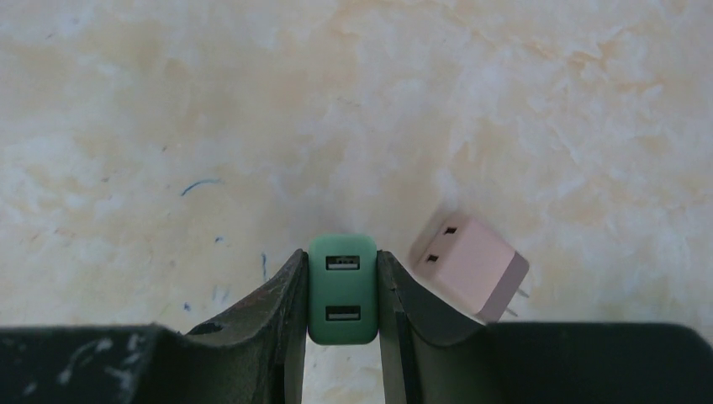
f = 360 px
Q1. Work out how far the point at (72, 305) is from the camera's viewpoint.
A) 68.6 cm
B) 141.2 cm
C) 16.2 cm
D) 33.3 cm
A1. C)

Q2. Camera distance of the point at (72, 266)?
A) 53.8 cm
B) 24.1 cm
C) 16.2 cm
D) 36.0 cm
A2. C)

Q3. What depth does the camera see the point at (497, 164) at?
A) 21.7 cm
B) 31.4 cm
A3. A)

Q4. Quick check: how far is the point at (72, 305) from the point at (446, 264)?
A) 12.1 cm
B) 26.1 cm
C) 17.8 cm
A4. C)

